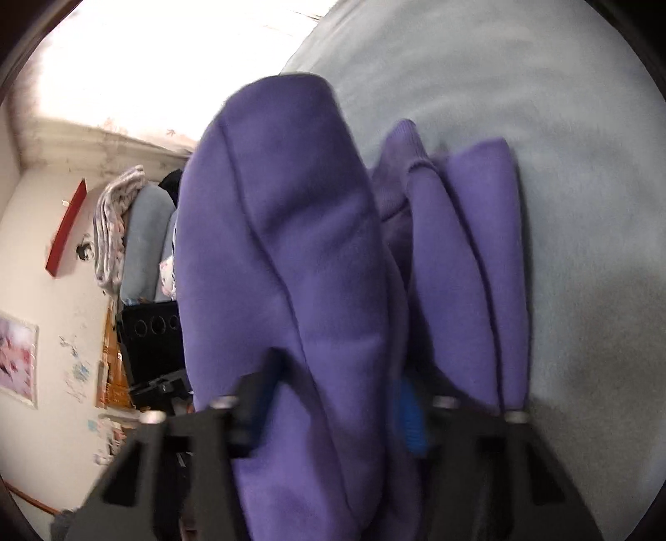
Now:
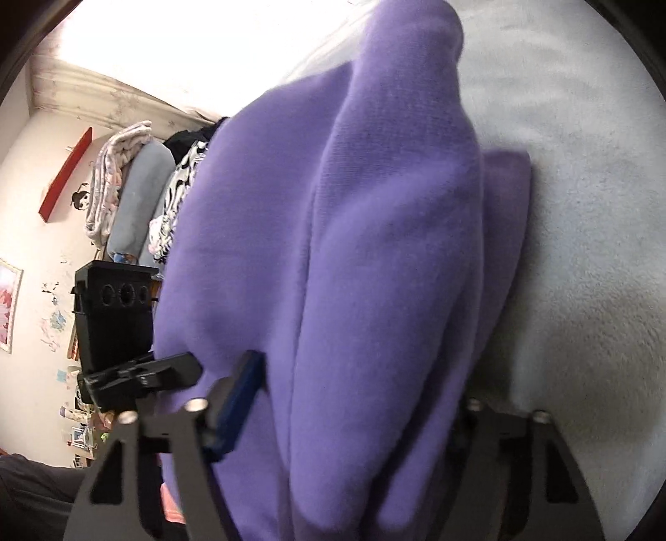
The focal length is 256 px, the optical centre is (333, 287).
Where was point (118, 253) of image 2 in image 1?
[132, 299]
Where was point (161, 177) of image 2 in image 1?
[163, 219]
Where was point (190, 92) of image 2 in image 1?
[176, 131]
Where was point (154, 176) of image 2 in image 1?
[156, 219]
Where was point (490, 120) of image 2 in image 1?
[478, 125]
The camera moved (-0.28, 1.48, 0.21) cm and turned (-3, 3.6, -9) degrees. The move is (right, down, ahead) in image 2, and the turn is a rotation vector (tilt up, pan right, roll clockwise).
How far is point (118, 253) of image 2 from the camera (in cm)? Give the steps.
Same point in image 1: (132, 299)
Lens distortion: too large to triangulate
Depth: about 77.3 cm
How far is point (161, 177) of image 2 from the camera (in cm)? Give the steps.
Same point in image 1: (163, 219)
Lens distortion: too large to triangulate
Depth: about 90.9 cm
